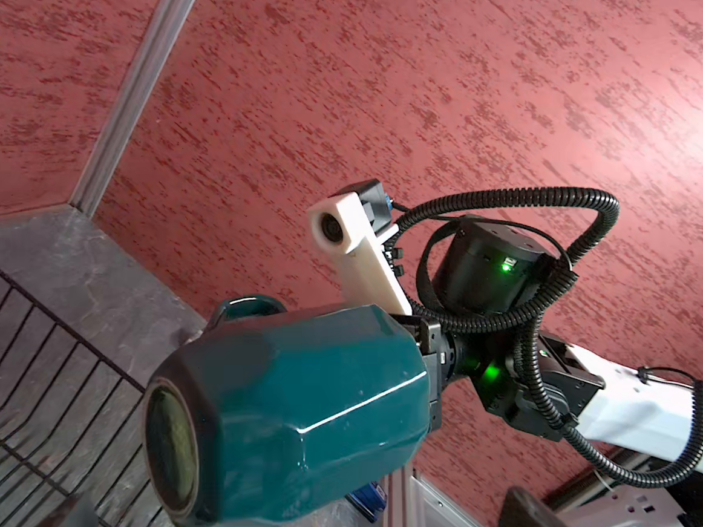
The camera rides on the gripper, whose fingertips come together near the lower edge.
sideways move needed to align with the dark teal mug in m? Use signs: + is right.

-0.004

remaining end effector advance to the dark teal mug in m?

0.045

